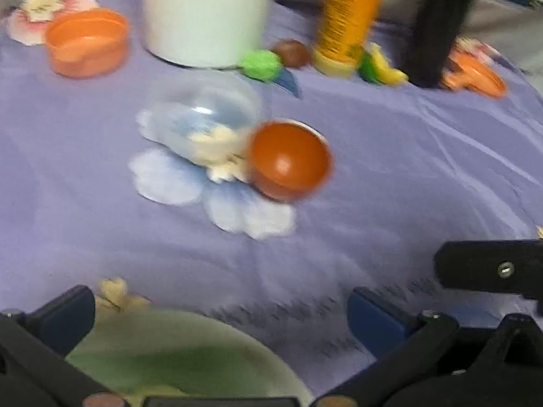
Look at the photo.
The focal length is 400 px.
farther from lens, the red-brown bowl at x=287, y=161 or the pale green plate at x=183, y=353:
red-brown bowl
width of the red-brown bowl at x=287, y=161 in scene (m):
0.065
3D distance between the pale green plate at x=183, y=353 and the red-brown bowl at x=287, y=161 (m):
0.170
